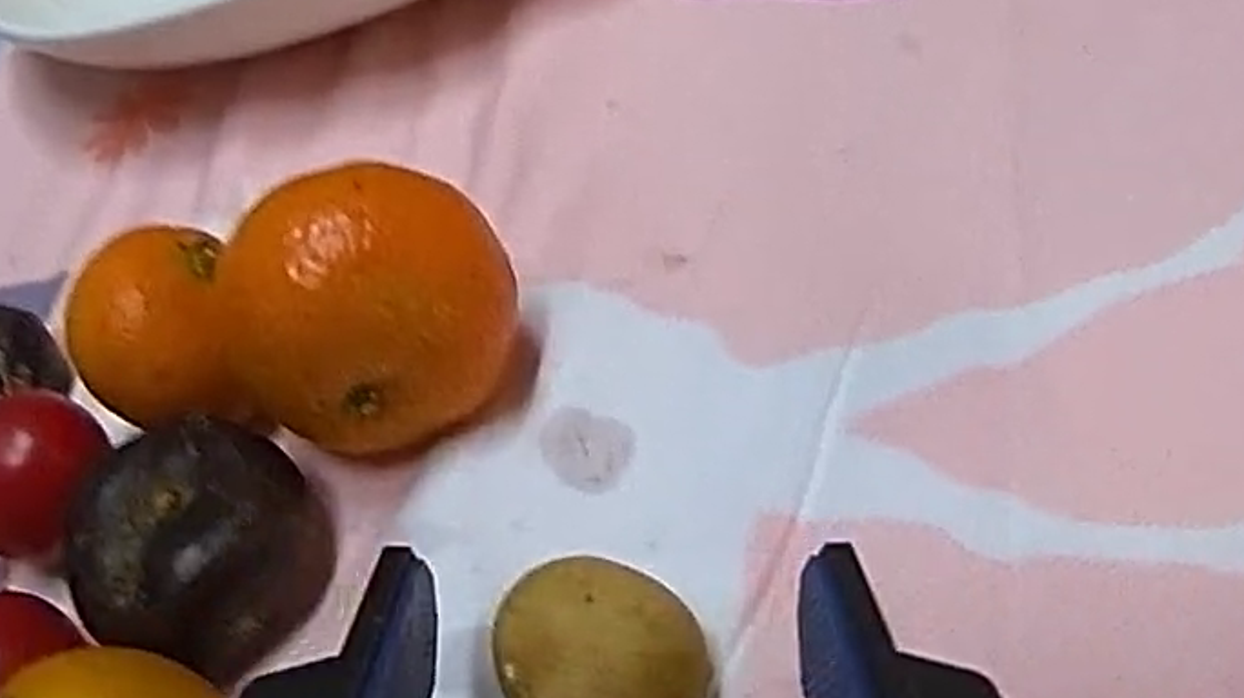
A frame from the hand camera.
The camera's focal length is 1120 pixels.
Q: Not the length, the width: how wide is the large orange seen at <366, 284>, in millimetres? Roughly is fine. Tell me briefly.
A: Around 42 millimetres across.
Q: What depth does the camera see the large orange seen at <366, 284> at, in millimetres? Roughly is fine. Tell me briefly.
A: Roughly 149 millimetres from the viewpoint.
